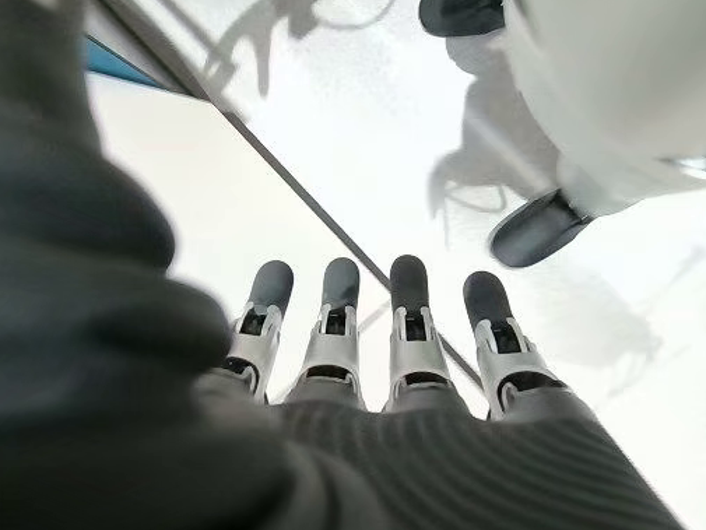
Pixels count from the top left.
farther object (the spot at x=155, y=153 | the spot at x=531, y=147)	the spot at x=531, y=147
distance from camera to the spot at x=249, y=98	673 mm
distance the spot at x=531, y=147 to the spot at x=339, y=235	295 mm
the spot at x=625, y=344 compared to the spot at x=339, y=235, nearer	the spot at x=625, y=344
